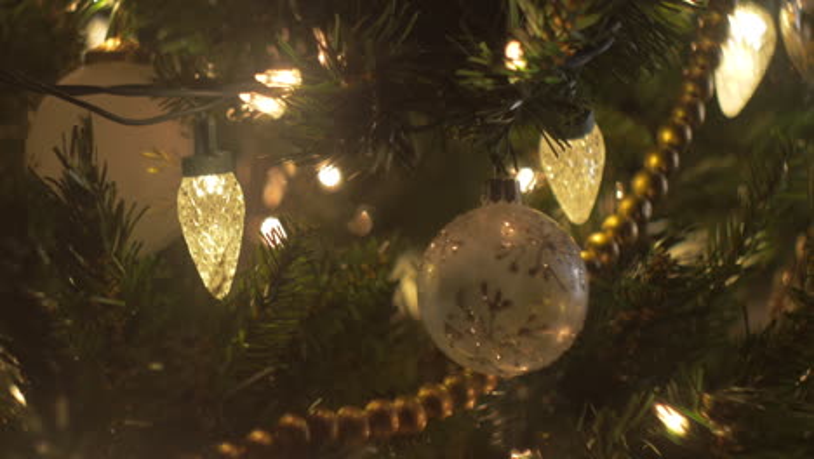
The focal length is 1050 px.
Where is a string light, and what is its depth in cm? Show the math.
Location: (211, 211)
Edge pixels: (204, 122), (220, 298)
Span in pixels = sqrt((220 - 204)^2 + (298 - 122)^2) = 177 px
True span ≈ 6.7 cm
Depth = focal length * true span / span in pixels = 1050 * 6.7 / 177 = 39.7 cm
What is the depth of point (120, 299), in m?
0.394
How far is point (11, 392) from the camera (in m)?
0.403
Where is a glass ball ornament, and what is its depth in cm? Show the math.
Location: (503, 289)
Edge pixels: (479, 209), (527, 371)
Span in pixels = sqrt((527 - 479)^2 + (371 - 209)^2) = 169 px
True span ≈ 5.9 cm
Depth = focal length * true span / span in pixels = 1050 * 5.9 / 169 = 36.7 cm
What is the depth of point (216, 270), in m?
0.399
